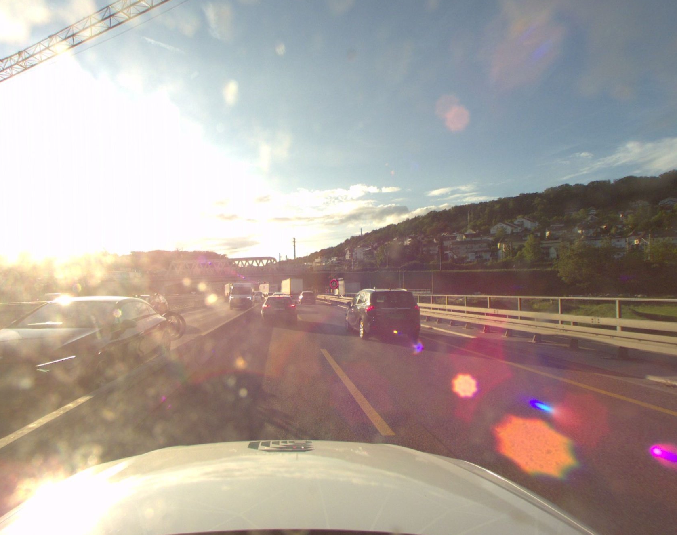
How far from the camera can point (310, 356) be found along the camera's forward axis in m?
9.37

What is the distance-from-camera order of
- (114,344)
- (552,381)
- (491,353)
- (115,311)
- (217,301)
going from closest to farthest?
(114,344), (552,381), (115,311), (491,353), (217,301)

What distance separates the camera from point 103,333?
18.5 feet

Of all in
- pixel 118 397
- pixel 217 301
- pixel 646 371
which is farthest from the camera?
pixel 217 301

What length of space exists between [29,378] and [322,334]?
1052cm

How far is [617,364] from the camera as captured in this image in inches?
333

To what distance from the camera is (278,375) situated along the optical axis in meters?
6.99

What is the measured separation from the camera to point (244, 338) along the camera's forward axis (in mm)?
12857

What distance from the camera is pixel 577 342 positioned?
11225 millimetres

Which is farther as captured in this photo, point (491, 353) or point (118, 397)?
point (491, 353)

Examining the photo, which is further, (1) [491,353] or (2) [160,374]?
(1) [491,353]

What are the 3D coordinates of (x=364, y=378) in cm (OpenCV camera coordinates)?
(42, 195, 697)

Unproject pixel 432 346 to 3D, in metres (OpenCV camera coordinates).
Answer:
(2.51, 2.19, 11.36)

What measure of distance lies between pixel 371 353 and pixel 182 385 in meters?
5.07

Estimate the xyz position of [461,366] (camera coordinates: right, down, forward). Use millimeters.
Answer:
(2382, 1977, 8227)

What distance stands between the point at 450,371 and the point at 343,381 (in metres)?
2.36

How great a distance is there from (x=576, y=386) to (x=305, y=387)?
4.27 m

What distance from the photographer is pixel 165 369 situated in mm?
5166

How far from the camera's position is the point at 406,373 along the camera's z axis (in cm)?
752

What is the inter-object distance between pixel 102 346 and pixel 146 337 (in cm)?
140

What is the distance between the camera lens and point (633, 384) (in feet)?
22.8

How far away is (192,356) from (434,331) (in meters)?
10.7

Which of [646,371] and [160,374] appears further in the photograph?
[646,371]
